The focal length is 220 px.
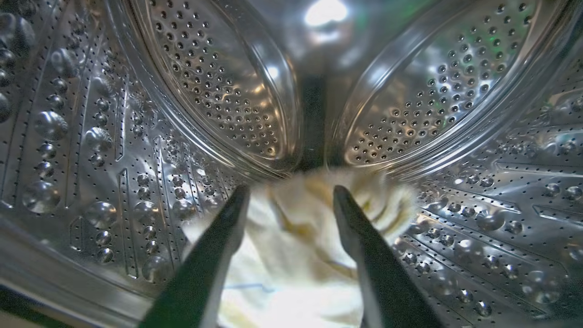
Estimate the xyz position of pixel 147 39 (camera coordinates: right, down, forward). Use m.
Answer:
(-0.191, -0.160, 0.292)

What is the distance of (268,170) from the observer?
1.267 ft

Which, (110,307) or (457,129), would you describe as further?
(457,129)

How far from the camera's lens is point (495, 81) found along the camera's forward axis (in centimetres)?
27.2

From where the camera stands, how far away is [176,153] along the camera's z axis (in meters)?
0.317

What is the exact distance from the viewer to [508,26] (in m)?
0.237

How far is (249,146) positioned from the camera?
0.378 meters

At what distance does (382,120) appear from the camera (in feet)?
1.096

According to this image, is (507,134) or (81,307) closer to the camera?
(81,307)

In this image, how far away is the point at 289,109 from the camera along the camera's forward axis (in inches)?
13.17

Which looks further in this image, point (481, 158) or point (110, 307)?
point (481, 158)

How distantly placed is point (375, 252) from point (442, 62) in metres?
0.299

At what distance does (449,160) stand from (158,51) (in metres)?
0.436

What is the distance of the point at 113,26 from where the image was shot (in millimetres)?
253

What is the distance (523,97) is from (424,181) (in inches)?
6.10

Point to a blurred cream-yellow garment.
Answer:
[292,260]

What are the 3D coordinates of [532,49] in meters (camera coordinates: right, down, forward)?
(0.277, -0.126, 0.240)

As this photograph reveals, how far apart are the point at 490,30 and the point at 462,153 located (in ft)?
0.510
